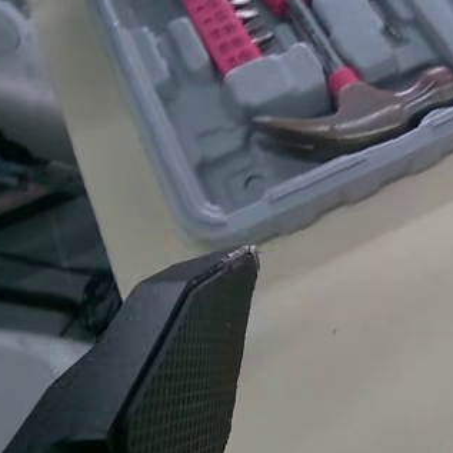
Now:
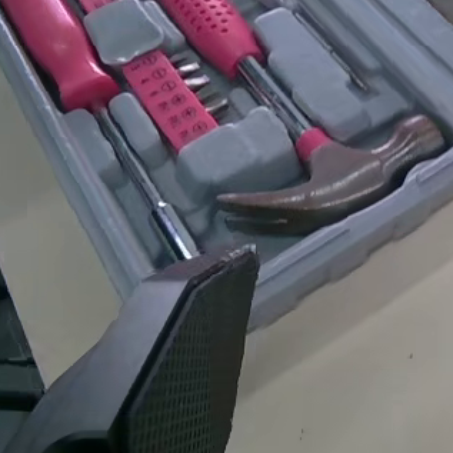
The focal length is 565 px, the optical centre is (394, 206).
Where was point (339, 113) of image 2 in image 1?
[371, 56]
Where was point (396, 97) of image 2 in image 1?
[424, 48]
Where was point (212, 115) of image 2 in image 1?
[257, 45]
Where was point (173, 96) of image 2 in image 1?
[224, 25]
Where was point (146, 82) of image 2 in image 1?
[201, 9]
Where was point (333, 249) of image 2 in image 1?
[349, 174]
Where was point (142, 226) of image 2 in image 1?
[187, 136]
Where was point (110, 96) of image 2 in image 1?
[169, 19]
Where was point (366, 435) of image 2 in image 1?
[358, 335]
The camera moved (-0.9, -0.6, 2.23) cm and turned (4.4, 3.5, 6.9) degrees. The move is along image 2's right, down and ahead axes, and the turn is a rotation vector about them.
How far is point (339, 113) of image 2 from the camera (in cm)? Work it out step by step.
Match in image 1: (371, 56)
Lens distortion: small
Corrected for the turn = (371, 56) rotated by (-4.4, -3.5, -6.9) degrees = (322, 107)
Parallax in x = 322 - 339 = -17 px
Pixels from centre = 322 - 394 = -72 px
Depth = (focal length × move right - pixels from centre × move ahead) / parallax = (565 × (-0.9) - (-72) × 2.23) / (-17) = (-508.5 - (-160.56)) / (-17) = -347.94 / (-17) = 20.5 cm
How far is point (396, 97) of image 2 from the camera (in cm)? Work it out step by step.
Match in image 1: (424, 48)
Lens distortion: small
Corrected for the turn = (424, 48) rotated by (-4.4, -3.5, -6.9) degrees = (373, 94)
Parallax in x = 373 - 396 = -23 px
Pixels from centre = 373 - 394 = -21 px
Depth = (focal length × move right - pixels from centre × move ahead) / parallax = (565 × (-0.9) - (-21) × 2.23) / (-23) = (-508.5 - (-46.83)) / (-23) = -461.67 / (-23) = 20.1 cm
